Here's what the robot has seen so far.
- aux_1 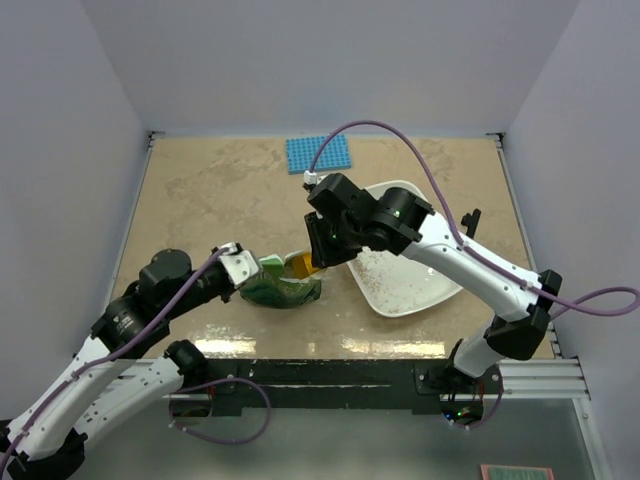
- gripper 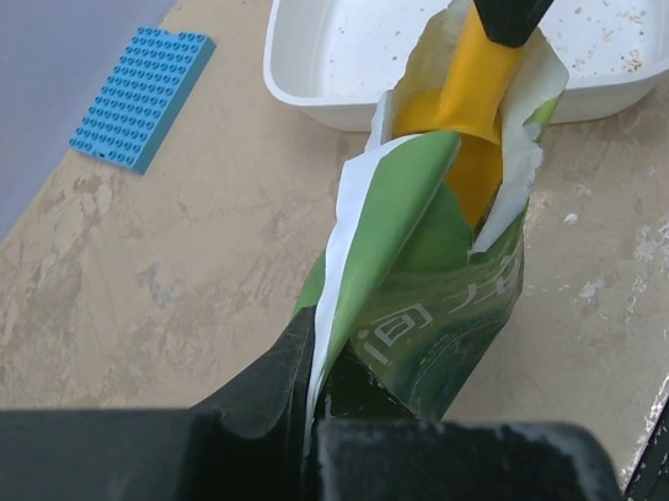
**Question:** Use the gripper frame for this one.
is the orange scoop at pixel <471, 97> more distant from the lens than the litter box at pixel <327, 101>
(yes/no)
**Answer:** no

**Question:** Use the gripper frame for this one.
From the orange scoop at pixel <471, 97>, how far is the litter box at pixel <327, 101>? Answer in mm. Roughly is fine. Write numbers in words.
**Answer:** two hundred fifty-nine millimetres

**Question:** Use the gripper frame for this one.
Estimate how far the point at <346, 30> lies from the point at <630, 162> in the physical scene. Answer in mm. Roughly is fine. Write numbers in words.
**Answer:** three hundred twenty-three millimetres

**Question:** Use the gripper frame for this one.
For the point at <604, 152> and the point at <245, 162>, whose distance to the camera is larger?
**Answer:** the point at <245, 162>

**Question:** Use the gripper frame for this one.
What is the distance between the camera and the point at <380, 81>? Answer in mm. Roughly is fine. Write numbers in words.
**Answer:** four hundred eighty-six millimetres

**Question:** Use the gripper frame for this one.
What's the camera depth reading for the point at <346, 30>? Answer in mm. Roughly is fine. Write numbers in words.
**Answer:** five hundred twenty-seven millimetres

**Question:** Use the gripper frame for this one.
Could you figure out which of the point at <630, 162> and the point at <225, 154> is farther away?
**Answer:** the point at <225, 154>

